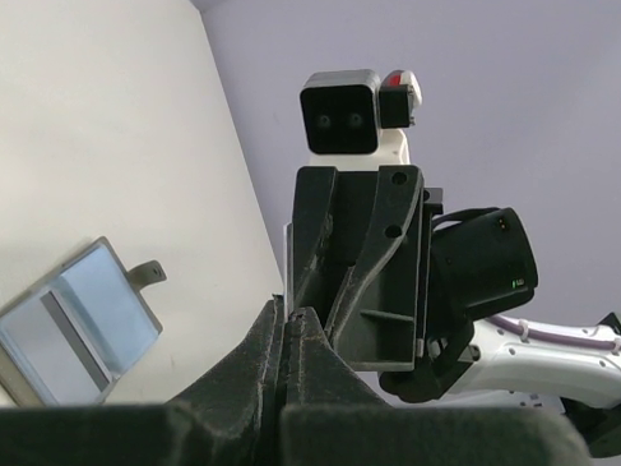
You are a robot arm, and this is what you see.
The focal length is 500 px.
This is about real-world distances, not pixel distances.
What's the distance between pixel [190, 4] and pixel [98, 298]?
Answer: Approximately 71.4 centimetres
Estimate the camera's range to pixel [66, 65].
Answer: Approximately 50.1 centimetres
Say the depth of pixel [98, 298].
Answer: Approximately 40.2 centimetres
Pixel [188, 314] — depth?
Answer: Approximately 54.6 centimetres
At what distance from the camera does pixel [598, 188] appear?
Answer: Approximately 75.1 centimetres
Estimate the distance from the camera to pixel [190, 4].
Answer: Approximately 93.6 centimetres
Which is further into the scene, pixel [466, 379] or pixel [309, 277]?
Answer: Pixel [466, 379]
